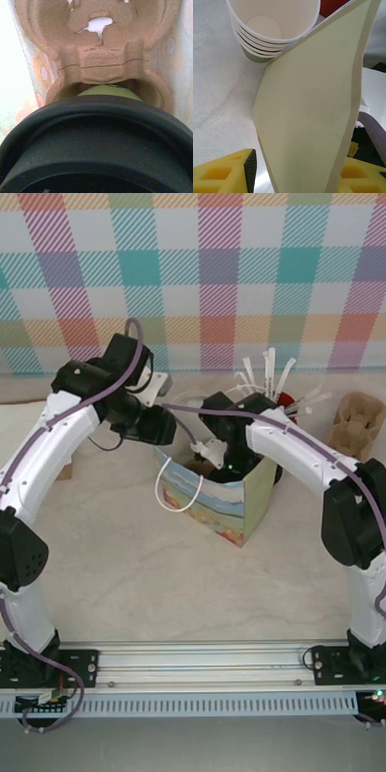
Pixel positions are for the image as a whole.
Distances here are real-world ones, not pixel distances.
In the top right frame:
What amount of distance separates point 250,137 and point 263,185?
102 mm

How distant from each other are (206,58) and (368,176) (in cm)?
30.1

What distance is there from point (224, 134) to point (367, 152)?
0.237m

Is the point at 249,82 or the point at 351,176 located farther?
the point at 249,82

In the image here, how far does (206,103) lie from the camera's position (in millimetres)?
281

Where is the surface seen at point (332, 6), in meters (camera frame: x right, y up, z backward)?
(0.084, 0.175, -0.309)

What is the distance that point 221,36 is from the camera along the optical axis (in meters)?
0.286

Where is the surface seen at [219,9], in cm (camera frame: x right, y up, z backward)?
(-12.9, 16.1, -28.5)

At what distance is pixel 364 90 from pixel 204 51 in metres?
0.269

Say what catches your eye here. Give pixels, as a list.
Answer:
- cream bag wall (308, 120)

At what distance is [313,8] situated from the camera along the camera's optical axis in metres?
0.160

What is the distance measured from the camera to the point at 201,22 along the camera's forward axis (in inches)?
10.88

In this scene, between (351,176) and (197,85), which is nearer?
(351,176)

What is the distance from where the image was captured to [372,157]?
16.6cm

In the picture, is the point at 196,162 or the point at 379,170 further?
the point at 196,162

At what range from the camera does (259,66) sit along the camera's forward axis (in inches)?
12.07

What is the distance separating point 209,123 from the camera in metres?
0.283

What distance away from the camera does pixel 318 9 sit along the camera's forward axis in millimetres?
155
